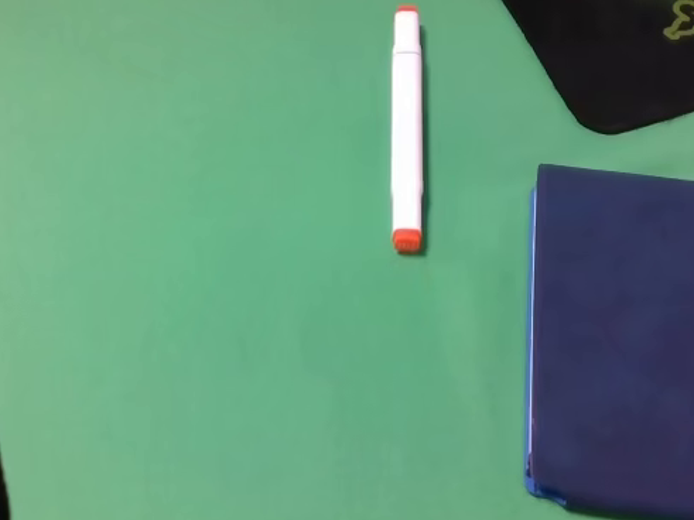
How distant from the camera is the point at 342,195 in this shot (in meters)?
0.427

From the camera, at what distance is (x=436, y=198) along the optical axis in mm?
427

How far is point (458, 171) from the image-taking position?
435mm

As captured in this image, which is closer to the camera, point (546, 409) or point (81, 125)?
point (546, 409)

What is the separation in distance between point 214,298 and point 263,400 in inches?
2.21

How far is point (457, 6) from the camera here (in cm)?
49.4

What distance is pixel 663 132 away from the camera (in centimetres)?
45.0

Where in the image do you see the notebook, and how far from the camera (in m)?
[649,334], 0.375 m

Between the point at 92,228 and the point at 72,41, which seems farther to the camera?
the point at 72,41

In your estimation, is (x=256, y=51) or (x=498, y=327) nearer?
(x=498, y=327)

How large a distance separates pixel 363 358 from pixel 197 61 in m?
0.200

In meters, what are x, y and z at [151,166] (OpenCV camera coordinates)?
(-0.100, -0.048, 0.435)

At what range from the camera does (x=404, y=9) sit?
1.554ft

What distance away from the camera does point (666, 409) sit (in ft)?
1.177

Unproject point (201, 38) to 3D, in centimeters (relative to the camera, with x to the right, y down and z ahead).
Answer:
(-8.2, -12.4, 48.0)

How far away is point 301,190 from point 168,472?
0.152 m

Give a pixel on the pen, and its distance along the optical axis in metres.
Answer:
(409, 130), 0.430 metres

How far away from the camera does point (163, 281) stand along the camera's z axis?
15.78 inches

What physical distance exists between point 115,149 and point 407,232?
0.160 m
